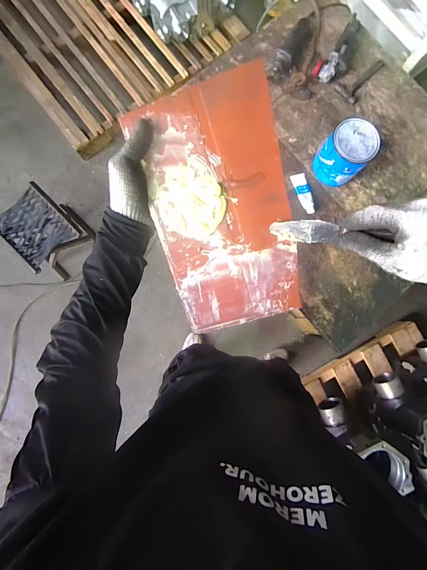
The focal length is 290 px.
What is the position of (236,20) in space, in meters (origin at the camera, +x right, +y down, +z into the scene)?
(0.114, -1.318, 1.440)

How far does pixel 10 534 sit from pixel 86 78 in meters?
1.724

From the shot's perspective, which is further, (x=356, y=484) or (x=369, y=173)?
(x=369, y=173)

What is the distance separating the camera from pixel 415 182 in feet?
3.478

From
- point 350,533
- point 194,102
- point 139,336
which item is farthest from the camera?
point 139,336

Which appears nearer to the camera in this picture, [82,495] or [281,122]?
[82,495]

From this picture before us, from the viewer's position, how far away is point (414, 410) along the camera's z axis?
1.036m

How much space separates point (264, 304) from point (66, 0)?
1.858 meters

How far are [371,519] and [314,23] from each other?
4.783 feet

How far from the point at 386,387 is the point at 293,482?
103.8 centimetres

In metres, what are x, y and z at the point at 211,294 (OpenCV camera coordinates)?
(-0.002, 0.013, 0.391)

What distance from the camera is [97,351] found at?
0.361 metres

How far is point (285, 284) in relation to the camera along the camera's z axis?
0.378m

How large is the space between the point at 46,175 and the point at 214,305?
1.433 metres

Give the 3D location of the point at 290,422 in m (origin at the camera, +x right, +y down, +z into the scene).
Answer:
(0.104, 0.185, 0.388)

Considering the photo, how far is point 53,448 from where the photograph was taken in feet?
0.883

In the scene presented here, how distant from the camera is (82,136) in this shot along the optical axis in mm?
1346

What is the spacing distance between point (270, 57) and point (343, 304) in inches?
36.47

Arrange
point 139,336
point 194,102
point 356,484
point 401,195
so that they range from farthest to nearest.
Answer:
point 139,336 → point 401,195 → point 194,102 → point 356,484

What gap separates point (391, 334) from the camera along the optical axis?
4.453 ft

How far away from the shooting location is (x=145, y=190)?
36.6 cm

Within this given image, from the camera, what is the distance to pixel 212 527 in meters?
0.217

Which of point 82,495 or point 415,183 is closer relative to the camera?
point 82,495
